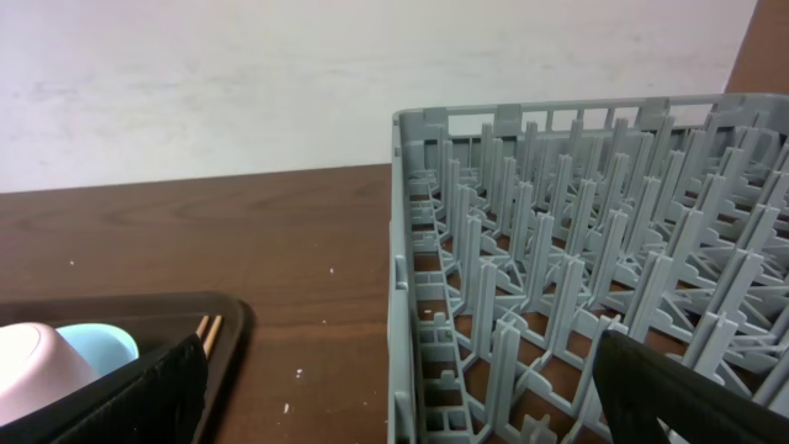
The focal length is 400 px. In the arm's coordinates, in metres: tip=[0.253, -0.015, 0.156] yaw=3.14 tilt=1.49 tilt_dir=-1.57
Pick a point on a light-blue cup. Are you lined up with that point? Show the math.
Light-blue cup: pixel (102, 343)
Where the gripper would land if lowered vertically: below the picture
Offset right in the picture ≈ -0.206 m
Offset up in the picture ≈ 0.128 m
Picture right, in the arm's axes = (cos(yaw), sin(yaw)) = (cos(3.14), sin(3.14)) = (-1.000, 0.002)
Picture up, in the arm's axes = (-sin(yaw), cos(yaw)) = (-0.002, -1.000)
Move = offset right * picture right + offset up * picture up = -0.206 * (-1.000, 0.002) + 0.128 * (-0.002, -1.000) = (0.206, -0.128) m
Target = tip + move = (0.253, -0.015) + (0.206, -0.128) = (0.459, -0.143) m
Distance to move = sqrt(0.206^2 + (-0.128)^2) = 0.243 m
Lined up (within 0.02 m)? 0.243 >= 0.02, so no
